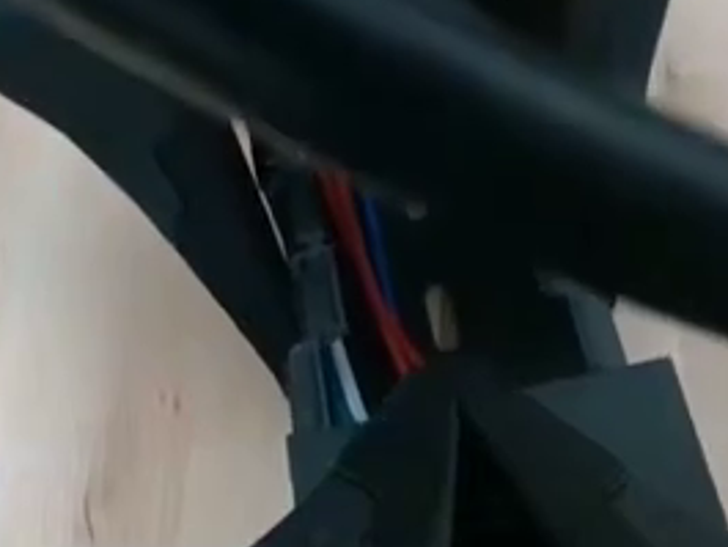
1. how far away is point (424, 512) from the camera in this shot
Use centimetres. Number only.
6.7
2. What's the camera's distance to point (342, 529) in centimetres? Number only.
6.4
3. Estimate the camera's range to point (97, 273). Use centimetres. Number only.
16.5
4. what depth is point (237, 344) at
Use centimetres. Number only.
15.4
5. How far is point (237, 344) located from point (342, 529) in centimetres? Number only.
9.2
6. How much distance separates the camera from point (240, 386) in centimetres? Number only.
15.1
7. What's the z-distance of point (179, 328) from the camera in centimetres? Number only.
15.8
